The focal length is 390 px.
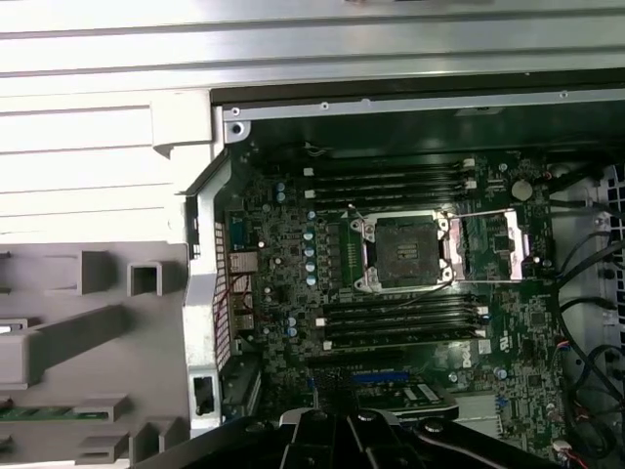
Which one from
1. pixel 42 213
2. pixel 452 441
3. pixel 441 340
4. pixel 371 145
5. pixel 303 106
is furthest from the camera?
pixel 42 213

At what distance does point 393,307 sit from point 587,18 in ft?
1.17

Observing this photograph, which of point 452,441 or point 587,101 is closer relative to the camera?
point 452,441

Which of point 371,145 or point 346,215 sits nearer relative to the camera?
point 371,145

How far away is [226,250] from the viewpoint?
1.070 ft

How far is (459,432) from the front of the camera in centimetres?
10.3

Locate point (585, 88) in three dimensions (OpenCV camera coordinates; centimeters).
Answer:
(15.7, -8.5, 21.8)

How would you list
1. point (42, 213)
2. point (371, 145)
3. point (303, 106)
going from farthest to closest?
point (42, 213) > point (371, 145) > point (303, 106)

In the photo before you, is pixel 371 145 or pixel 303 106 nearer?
pixel 303 106

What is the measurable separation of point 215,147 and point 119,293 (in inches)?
9.01

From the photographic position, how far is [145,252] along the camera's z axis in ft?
1.23

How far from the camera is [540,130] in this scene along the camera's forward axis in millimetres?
299

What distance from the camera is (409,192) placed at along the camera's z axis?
36.3 cm

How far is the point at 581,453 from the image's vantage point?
35.7 centimetres

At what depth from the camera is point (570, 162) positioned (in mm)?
386

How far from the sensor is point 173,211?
226 mm

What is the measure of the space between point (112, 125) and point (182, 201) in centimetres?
21.7

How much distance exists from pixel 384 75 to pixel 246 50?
5.53 inches

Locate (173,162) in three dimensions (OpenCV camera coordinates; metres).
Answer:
(-0.077, -0.042, 0.217)

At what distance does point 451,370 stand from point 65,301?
37.4 cm

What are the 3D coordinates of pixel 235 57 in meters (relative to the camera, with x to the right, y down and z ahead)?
(-0.075, -0.181, 0.386)

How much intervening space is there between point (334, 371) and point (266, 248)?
130 mm

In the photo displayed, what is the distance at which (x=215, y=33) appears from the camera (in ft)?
1.27
